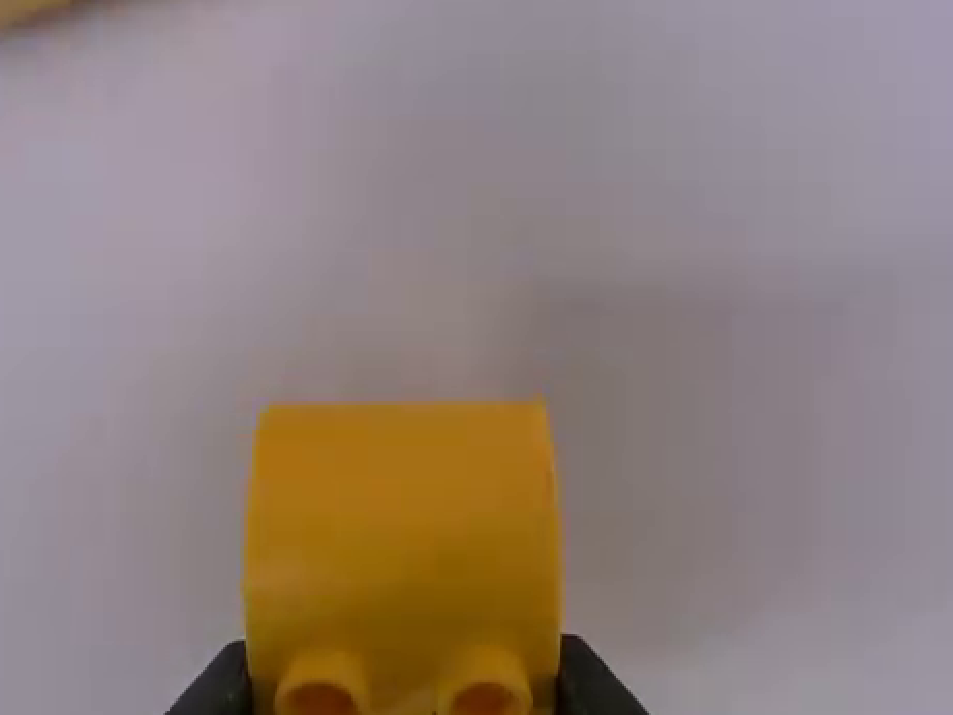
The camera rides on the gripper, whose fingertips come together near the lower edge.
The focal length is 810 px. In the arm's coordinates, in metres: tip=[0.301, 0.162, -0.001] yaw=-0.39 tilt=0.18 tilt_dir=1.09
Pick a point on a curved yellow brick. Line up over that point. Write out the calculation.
Curved yellow brick: at (402, 523)
Going straight down, the gripper lands at: (409, 686)
Gap right in the picture ~ -0.001 m
Gap up in the picture ~ 0.026 m
Picture right, in the arm's axes = (cos(yaw), sin(yaw)) = (cos(-0.39), sin(-0.39)) = (0.925, -0.380)
Picture up, in the arm's axes = (-sin(yaw), cos(yaw)) = (0.380, 0.925)
Move = gap right * picture right + gap up * picture up = -0.001 * (0.925, -0.380) + 0.026 * (0.380, 0.925) = (0.009, 0.024) m
Goal = tip + move = (0.301, 0.162) + (0.009, 0.024) = (0.310, 0.186) m
Distance to move = sqrt(0.009**2 + 0.024**2) = 0.026 m
Lined up to begin with (within 0.02 m)? 0.026 >= 0.02, so no
